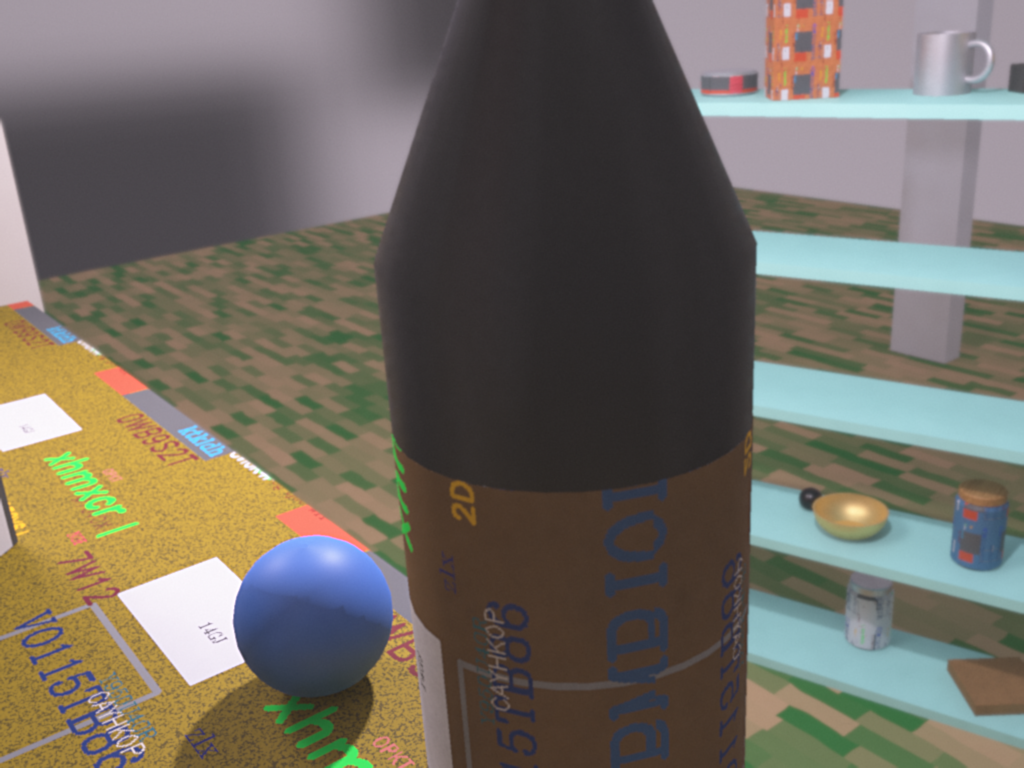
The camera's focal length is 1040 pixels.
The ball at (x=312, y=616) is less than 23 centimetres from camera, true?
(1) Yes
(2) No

(2) No

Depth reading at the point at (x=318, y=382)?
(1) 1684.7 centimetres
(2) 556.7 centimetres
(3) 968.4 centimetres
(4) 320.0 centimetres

(4) 320.0 centimetres

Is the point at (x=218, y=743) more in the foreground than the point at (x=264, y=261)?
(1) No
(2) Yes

(2) Yes

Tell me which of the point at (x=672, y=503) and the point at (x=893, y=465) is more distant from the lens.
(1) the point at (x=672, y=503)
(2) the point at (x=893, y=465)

(2) the point at (x=893, y=465)

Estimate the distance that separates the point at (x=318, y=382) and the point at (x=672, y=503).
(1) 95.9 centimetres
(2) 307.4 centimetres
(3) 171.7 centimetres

(2) 307.4 centimetres

